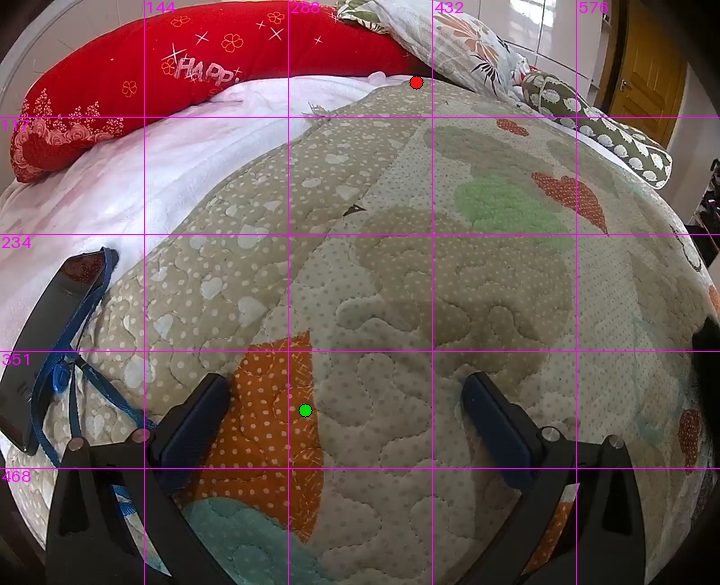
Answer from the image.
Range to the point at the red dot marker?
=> 0.389 m
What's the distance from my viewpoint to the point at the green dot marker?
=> 0.095 m
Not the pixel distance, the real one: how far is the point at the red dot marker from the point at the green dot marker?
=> 0.541 m
